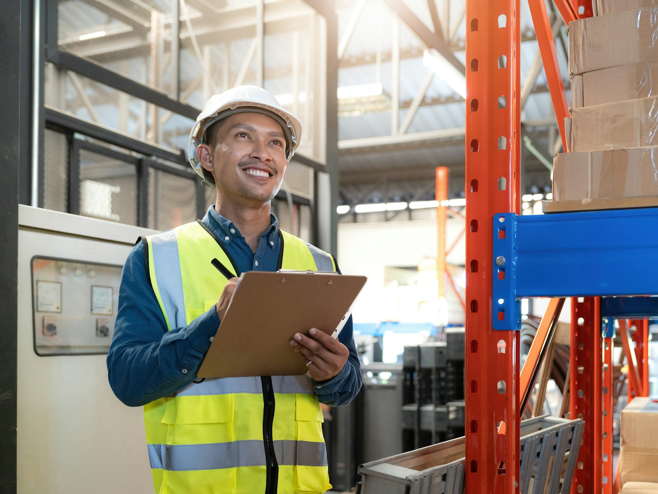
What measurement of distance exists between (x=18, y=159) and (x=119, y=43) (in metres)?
2.12

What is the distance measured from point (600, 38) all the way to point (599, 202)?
452 mm

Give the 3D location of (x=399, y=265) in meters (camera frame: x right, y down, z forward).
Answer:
(2.44, 0.64, 22.14)

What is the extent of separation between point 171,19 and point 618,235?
390 cm

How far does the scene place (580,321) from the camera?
2.57 metres

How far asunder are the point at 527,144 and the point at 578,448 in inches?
418

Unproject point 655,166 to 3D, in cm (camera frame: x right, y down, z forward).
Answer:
(71, -17, 138)

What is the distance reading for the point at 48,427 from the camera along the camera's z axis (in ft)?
8.39

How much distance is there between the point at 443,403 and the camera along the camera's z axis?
19.1 ft

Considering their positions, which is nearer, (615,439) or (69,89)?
(69,89)

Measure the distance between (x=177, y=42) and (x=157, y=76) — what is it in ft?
1.10

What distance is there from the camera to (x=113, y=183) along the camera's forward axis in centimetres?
397

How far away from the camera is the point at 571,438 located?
2228 millimetres

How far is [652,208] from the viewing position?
4.53ft

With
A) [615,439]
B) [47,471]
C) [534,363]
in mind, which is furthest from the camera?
[615,439]

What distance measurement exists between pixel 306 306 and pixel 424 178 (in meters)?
22.5

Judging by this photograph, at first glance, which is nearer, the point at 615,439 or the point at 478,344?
the point at 478,344

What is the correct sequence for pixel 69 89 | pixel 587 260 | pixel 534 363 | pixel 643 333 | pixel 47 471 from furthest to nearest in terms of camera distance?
pixel 643 333
pixel 69 89
pixel 47 471
pixel 534 363
pixel 587 260

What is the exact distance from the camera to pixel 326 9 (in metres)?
6.12

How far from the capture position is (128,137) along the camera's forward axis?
4.08m

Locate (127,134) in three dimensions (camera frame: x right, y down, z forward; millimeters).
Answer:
(-1295, -724, 4120)

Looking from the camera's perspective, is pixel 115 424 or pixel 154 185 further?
pixel 154 185

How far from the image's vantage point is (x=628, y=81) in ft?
5.04
